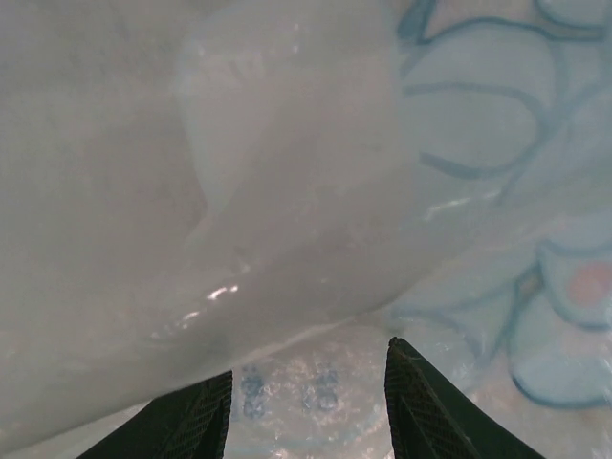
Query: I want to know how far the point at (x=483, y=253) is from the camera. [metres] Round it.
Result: 0.13 m
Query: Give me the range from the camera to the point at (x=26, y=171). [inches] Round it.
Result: 4 in
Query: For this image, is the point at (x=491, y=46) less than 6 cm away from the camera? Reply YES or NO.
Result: NO
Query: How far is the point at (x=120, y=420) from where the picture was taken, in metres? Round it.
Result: 0.11 m
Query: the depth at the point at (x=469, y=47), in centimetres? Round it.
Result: 12 cm
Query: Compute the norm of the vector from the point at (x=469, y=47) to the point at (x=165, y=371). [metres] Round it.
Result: 0.14 m
